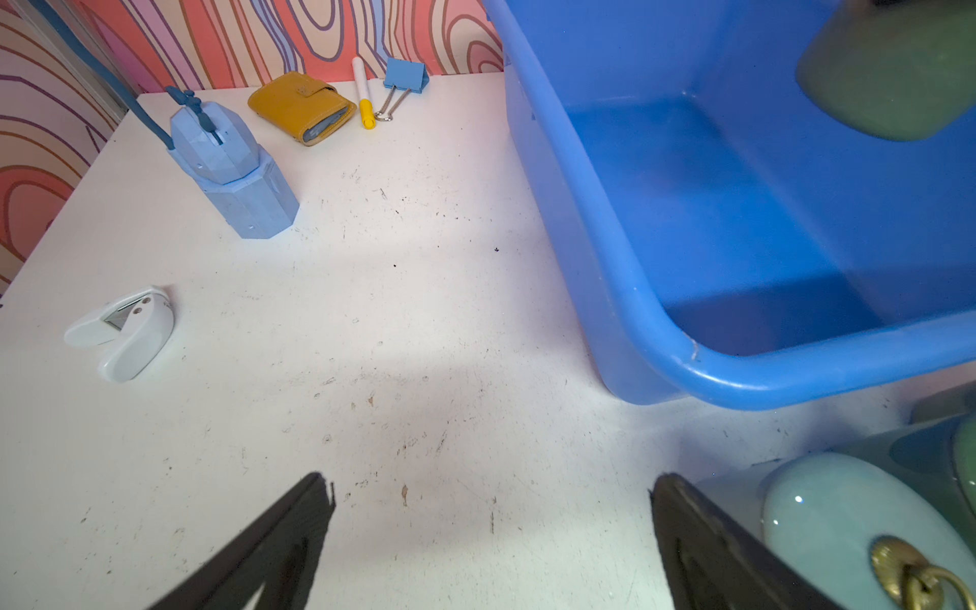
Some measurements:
Give me the fingertip distance to the blue basket at (764, 242). I need it in millimetres.
Answer:
353 mm
